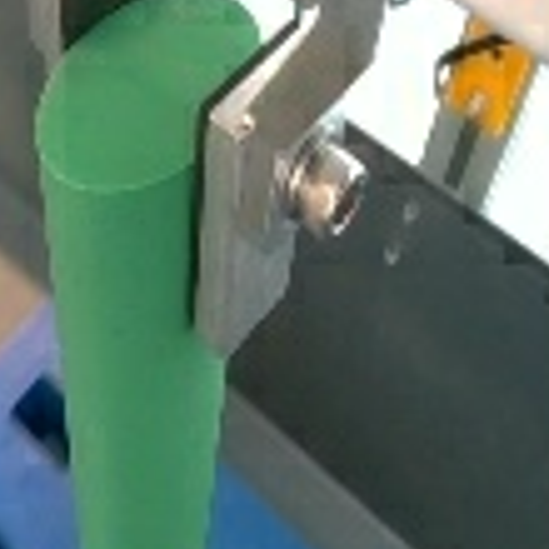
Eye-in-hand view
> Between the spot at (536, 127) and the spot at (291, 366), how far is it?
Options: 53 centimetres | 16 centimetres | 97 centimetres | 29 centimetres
16 centimetres
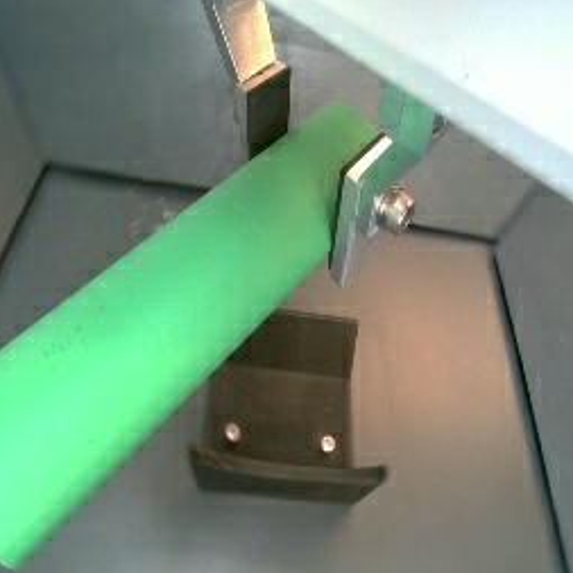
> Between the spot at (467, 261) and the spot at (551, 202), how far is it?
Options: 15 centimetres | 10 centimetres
10 centimetres
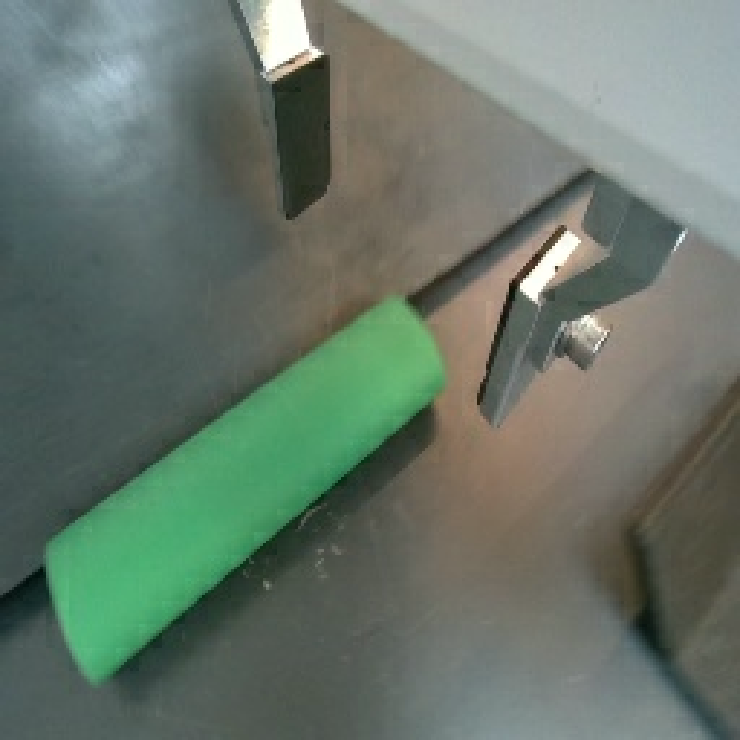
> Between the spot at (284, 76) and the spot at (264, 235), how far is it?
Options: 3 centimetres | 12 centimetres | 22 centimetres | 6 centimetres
6 centimetres
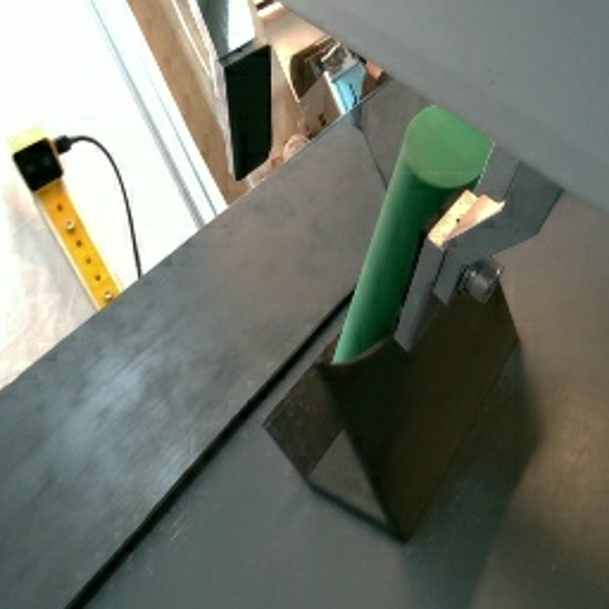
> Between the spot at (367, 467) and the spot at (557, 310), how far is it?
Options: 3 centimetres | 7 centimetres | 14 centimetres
14 centimetres
